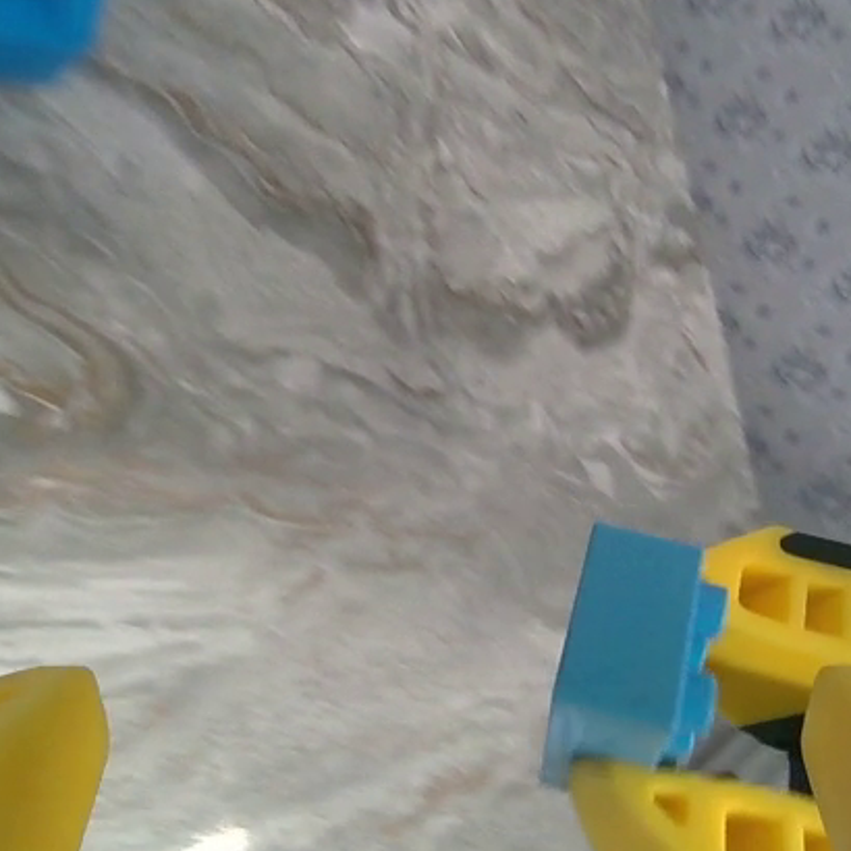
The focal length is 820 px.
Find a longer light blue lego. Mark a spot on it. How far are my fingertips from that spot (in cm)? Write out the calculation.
Where the fingertips would meet: pixel (453, 712), depth ≈ 9.3 cm
Longer light blue lego: pixel (632, 694), depth ≈ 12.4 cm
Forward = object depth - fingertip depth = 12.4 - 9.3 = 3.1 cm
Right of the fingertips ≈ 2.8 cm
Down from the fingertips ≈ 0.9 cm
Straight-line distance = √(forward² + right² + down²) = √(3.1² + 2.8² + 0.9²) = 4.3 cm
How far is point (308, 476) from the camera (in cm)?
35.8
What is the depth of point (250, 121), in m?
0.368
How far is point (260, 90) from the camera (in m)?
0.376
